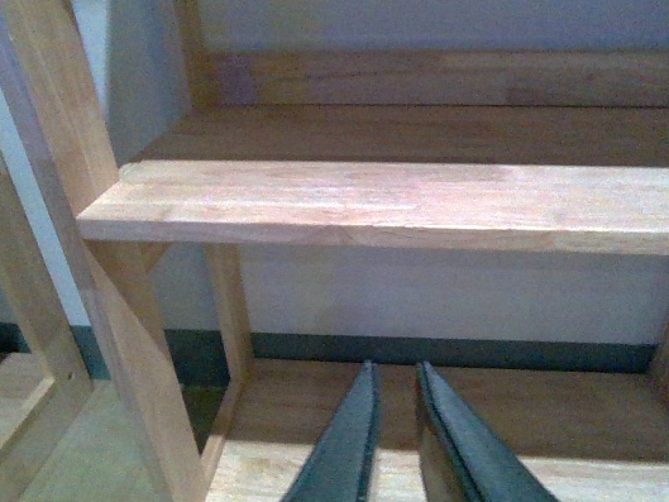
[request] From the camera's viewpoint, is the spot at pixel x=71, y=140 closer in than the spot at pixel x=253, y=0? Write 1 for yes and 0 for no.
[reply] 1
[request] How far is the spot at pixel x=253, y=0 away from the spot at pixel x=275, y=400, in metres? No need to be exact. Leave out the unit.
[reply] 0.50
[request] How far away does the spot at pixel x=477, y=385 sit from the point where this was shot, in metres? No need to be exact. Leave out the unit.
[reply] 0.70
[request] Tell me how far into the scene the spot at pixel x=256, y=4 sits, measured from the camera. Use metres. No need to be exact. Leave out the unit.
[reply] 0.53
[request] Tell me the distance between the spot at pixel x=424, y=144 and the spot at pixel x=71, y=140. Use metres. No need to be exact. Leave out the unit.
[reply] 0.27
